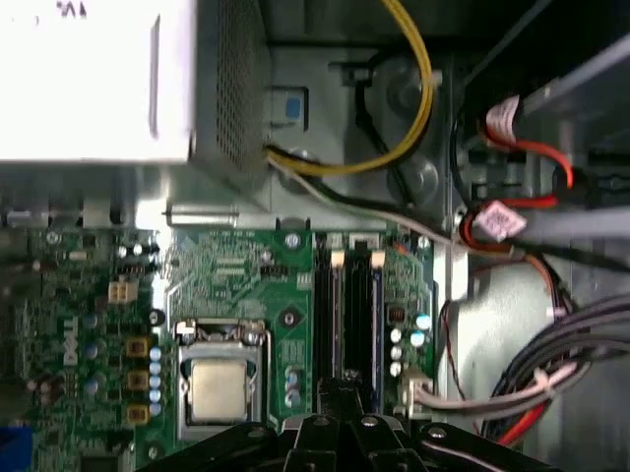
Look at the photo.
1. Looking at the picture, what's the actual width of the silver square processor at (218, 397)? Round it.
0.03 m
